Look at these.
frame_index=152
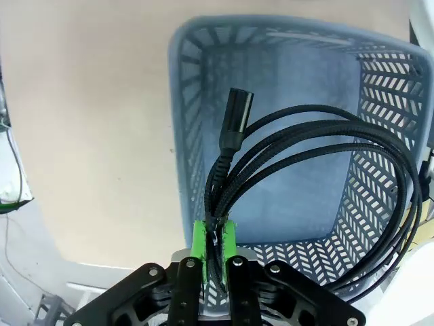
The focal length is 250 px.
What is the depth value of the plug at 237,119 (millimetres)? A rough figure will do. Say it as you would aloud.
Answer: one hundred seventeen millimetres
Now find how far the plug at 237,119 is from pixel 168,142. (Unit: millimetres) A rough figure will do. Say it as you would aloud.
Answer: one hundred ninety-nine millimetres
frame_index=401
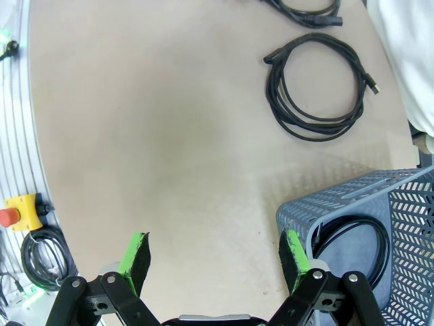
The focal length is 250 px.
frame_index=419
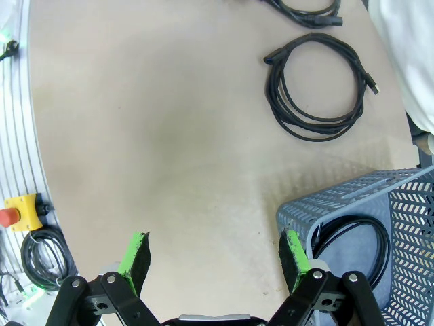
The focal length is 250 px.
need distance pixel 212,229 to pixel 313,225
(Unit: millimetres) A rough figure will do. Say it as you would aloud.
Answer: one hundred fifty-five millimetres
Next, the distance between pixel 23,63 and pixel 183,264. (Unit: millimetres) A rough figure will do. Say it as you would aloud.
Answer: five hundred eighty millimetres
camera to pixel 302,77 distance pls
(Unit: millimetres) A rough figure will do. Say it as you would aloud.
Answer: three hundred twenty-three millimetres
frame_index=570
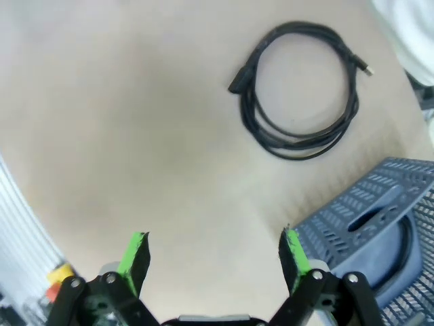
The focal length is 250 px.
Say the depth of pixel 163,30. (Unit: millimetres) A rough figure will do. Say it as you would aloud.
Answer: two hundred sixty-eight millimetres
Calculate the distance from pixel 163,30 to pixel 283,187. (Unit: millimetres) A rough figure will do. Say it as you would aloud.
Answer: two hundred fifty-one millimetres
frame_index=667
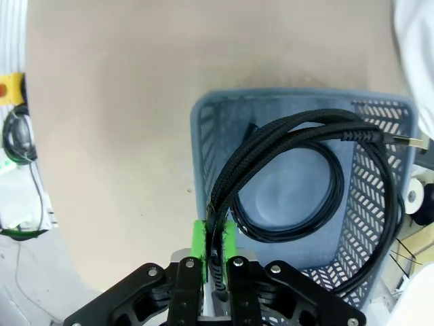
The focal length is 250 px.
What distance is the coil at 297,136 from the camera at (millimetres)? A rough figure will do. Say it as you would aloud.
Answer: one hundred twenty-two millimetres
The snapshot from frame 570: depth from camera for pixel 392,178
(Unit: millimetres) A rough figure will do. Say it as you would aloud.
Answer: two hundred forty-two millimetres
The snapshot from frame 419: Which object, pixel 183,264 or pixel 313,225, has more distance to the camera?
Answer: pixel 183,264
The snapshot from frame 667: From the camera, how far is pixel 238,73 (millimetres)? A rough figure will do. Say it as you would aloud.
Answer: two hundred ninety-seven millimetres
